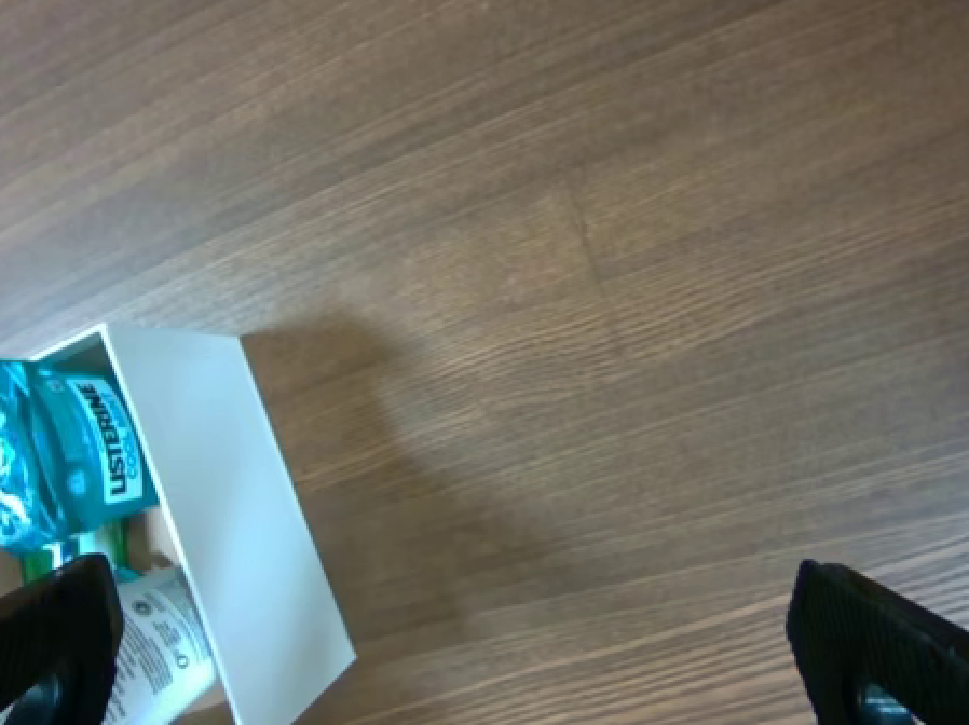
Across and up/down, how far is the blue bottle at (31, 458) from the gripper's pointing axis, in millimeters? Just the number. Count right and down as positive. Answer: [-166, 79]
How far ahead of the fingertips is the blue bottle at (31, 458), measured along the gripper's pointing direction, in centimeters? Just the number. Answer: 14.4
